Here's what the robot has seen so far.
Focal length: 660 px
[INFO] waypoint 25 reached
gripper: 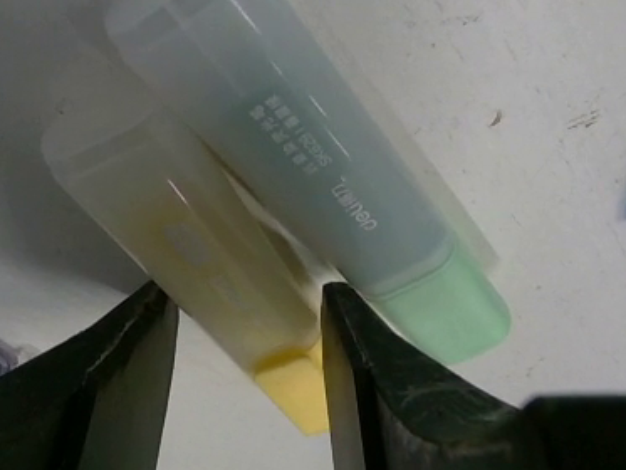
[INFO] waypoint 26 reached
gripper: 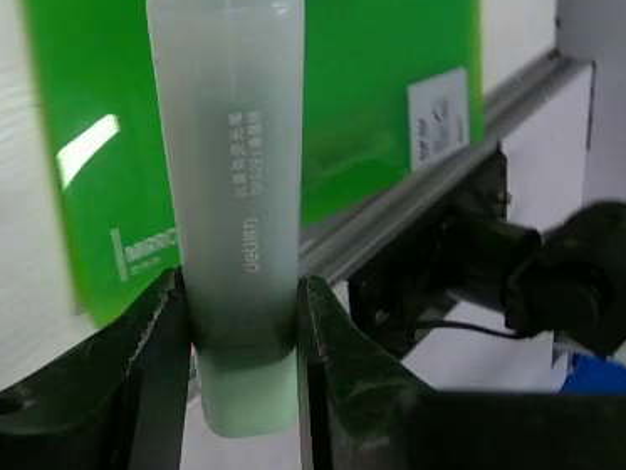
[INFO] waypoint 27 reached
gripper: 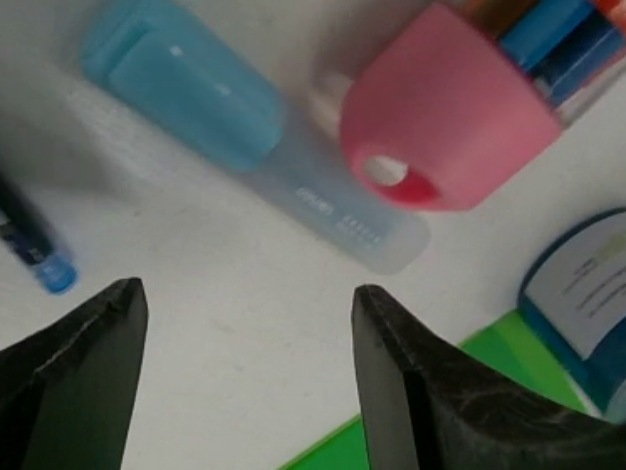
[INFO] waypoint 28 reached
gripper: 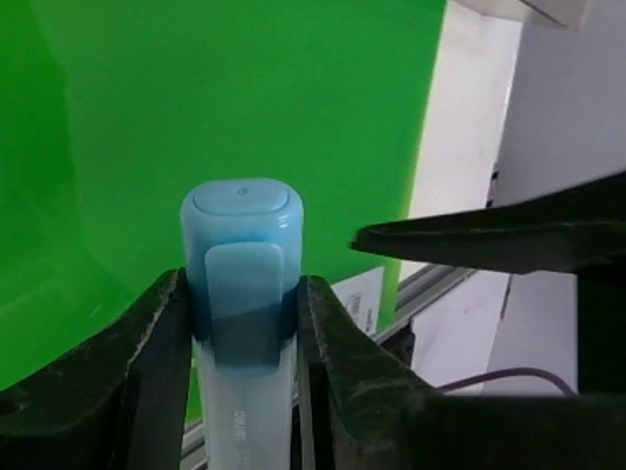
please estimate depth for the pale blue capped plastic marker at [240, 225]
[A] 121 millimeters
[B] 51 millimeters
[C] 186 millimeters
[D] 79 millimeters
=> [A]
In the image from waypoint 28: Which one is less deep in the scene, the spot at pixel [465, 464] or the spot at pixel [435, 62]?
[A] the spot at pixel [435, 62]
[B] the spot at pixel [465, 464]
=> [B]
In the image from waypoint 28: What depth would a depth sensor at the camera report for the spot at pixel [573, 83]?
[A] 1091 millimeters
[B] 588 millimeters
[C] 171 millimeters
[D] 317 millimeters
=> [B]
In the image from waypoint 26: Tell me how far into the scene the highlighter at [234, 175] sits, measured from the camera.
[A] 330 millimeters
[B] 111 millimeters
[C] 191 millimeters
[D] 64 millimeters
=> [B]
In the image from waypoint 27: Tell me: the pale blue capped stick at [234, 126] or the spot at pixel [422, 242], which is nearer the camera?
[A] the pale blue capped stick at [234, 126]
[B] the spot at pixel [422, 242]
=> [A]
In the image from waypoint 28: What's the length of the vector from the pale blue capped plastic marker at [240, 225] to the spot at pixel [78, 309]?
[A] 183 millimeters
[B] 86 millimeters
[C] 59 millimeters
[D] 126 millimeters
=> [A]
